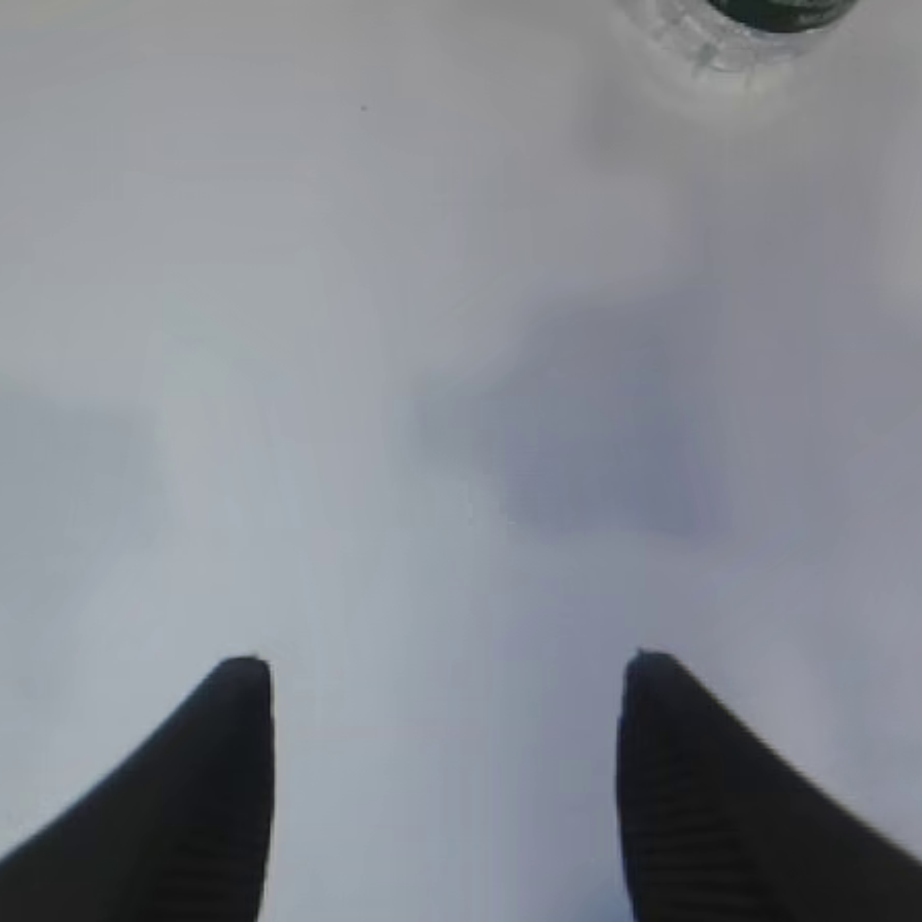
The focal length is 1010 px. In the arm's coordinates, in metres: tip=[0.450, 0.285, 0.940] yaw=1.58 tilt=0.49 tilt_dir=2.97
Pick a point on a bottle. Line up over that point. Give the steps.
Bottle: at (745, 42)
Spot straight below the gripper: (383, 640)
Error right in the image ≈ 0.099 m
Error up in the image ≈ 0.169 m
Image right, in the arm's axes = (cos(yaw), sin(yaw)) = (cos(1.58), sin(1.58)) = (-0.009, 1.000)
Image up, in the arm's axes = (-sin(yaw), cos(yaw)) = (-1.000, -0.009)
Move = error right × image right + error up × image up = 0.099 × (-0.009, 1.000) + 0.169 × (-1.000, -0.009) = (-0.170, 0.097) m
Goal = tip + move = (0.450, 0.285) + (-0.170, 0.097) = (0.280, 0.382) m
Distance to move = √((-0.170)² + 0.097²) = 0.196 m
Lined up to begin with (within 0.02 m)? 0.196 ≥ 0.02, so no
